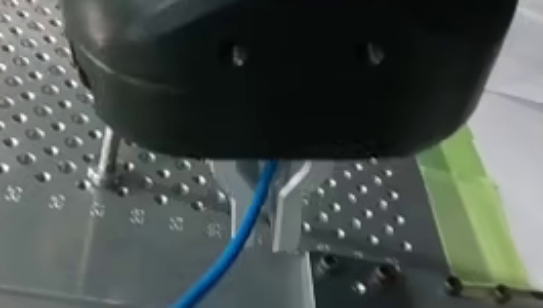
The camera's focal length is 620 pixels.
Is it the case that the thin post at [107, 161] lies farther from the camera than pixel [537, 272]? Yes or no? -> no
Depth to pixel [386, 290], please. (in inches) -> about 12.5 in
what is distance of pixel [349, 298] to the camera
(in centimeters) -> about 30.4 cm
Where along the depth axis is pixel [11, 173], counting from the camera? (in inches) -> about 11.7 in
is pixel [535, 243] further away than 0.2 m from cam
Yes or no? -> yes
